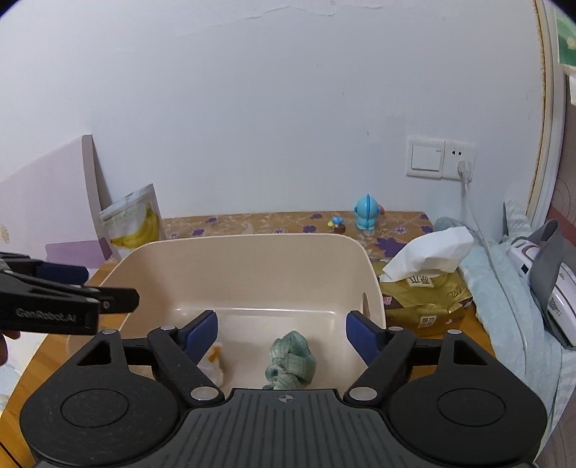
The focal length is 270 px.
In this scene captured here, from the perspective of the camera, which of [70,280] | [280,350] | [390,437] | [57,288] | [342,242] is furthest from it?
[342,242]

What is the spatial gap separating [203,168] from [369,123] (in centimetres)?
37.5

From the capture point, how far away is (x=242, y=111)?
19.42 inches

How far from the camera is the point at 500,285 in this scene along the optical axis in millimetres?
326

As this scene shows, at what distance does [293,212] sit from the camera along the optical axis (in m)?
0.61

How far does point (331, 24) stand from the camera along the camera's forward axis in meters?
0.37

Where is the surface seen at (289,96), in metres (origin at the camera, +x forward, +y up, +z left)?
(0.466, 0.310, -0.007)

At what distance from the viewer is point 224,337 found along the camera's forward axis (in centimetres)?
33.4

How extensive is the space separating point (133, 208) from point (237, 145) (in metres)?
0.25

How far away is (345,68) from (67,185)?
29.87 inches

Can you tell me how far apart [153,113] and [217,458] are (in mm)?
658

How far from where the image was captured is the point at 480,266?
37.1cm

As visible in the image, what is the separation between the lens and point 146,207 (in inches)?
17.39

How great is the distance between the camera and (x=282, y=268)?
0.33 metres

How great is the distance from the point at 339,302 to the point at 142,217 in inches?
14.53

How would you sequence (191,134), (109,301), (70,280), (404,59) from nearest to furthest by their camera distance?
1. (109,301)
2. (70,280)
3. (404,59)
4. (191,134)

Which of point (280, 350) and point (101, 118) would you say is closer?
point (280, 350)

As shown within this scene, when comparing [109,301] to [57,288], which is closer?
[57,288]

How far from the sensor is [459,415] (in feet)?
0.14

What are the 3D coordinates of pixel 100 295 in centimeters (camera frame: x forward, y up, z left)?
(13.8, -2.6, 11.6)

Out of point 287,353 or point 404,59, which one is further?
point 404,59

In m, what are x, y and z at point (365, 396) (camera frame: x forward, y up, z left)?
(0.057, -0.035, -0.019)

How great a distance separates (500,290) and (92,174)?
3.054 ft
